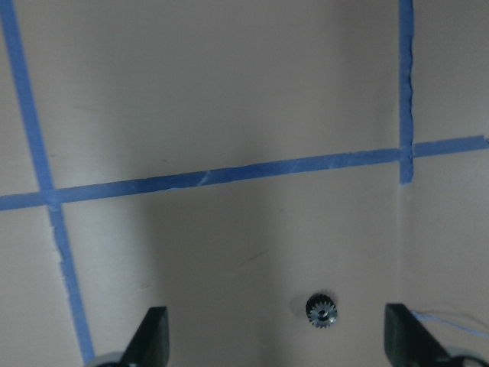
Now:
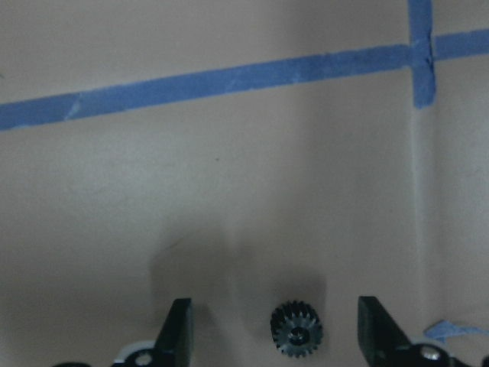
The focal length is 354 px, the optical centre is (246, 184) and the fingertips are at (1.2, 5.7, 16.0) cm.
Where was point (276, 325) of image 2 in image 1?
[309, 308]
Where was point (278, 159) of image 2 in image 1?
[317, 211]
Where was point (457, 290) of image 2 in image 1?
[420, 292]
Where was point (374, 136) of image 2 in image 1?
[374, 199]
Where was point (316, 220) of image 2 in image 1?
[337, 247]
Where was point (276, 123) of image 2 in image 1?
[318, 190]
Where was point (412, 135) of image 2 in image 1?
[398, 200]
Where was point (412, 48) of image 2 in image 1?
[400, 150]
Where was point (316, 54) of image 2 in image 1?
[344, 153]
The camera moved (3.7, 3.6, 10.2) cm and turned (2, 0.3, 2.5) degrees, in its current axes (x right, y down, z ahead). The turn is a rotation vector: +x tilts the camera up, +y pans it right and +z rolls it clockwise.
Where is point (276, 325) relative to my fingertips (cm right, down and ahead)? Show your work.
In image 1: (309, 308)
Lens distortion: small
Corrected for the turn = (309, 308) rotated by (-2, -0.3, -2.5) degrees = (314, 319)
Shift in x = 314 - 276 = 38 px
Pixels from centre = 314 - 246 = 68 px
Depth = (focal length * move right - pixels from centre * move ahead) / shift = (354 * 3.7 - 68 * 10.2) / 38 = (1309.8 - 693.6) / 38 = 616.2 / 38 = 16.2 cm
Right of the camera = (x - centre x) * depth / focal length = (276 - 246) * 16.2 / 354 = 1.4 cm
Down from the camera = (y - centre y) * depth / focal length = (325 - 184) * 16.2 / 354 = 6.5 cm
From the fingertips = (right, down, depth) - fingertips = (1.4, 6.5, 16.2) - (1.2, 5.7, 16.0) = (0.2, 0.8, 0.2) cm
Between the fingers? yes
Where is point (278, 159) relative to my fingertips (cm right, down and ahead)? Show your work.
In image 1: (317, 211)
Lens distortion: small
Corrected for the turn = (317, 211) rotated by (-2, -0.3, -2.5) degrees = (317, 220)
Shift in y = 220 - 159 = 61 px
Pixels from centre = 220 - 184 = 36 px
Depth = (focal length * move down - pixels from centre * move ahead) / shift = (354 * 3.6 - 36 * 10.2) / 61 = (1274.4 - 367.2) / 61 = 907.2 / 61 = 14.9 cm
Right of the camera = (x - centre x) * depth / focal length = (278 - 246) * 14.9 / 354 = 1.3 cm
Down from the camera = (y - centre y) * depth / focal length = (159 - 184) * 14.9 / 354 = -1.1 cm
From the fingertips = (right, down, depth) - fingertips = (1.3, -1.1, 14.9) - (1.2, 5.7, 16.0) = (0.1, -6.8, -1.1) cm
Between the fingers? no
